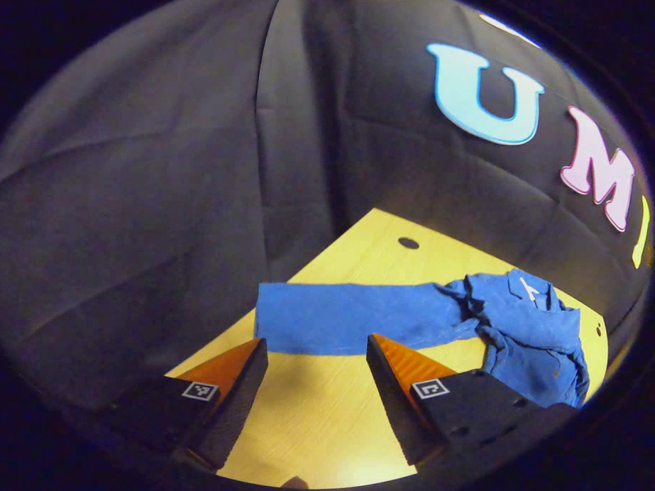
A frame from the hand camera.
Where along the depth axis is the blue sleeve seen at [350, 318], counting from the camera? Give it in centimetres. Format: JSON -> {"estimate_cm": 30.5}
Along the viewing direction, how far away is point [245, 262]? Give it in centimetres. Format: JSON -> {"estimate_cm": 73.0}
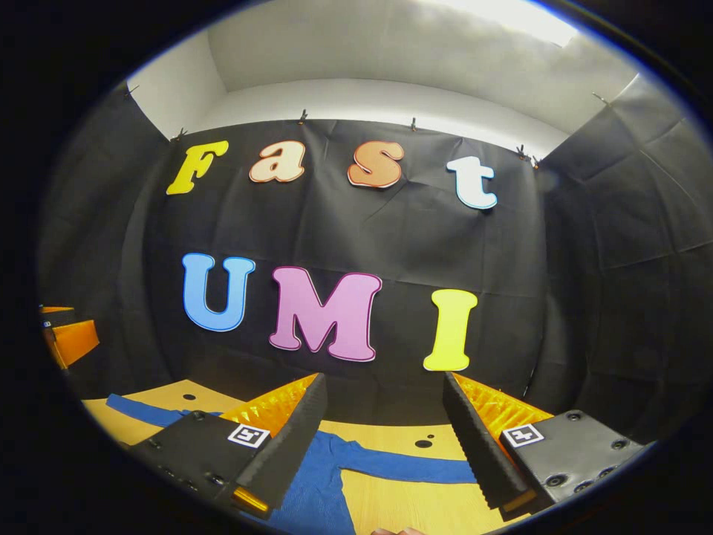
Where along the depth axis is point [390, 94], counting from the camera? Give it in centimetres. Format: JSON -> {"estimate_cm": 99.9}
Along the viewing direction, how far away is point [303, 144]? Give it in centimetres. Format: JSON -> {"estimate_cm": 85.6}
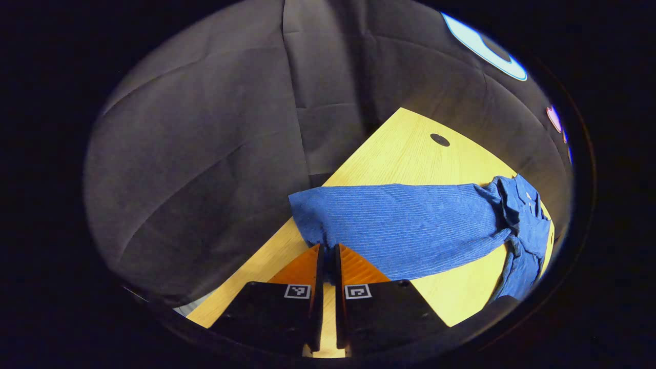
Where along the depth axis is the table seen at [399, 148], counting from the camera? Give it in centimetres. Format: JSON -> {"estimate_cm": 30.2}
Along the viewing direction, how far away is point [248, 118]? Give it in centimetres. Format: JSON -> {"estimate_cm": 38.9}
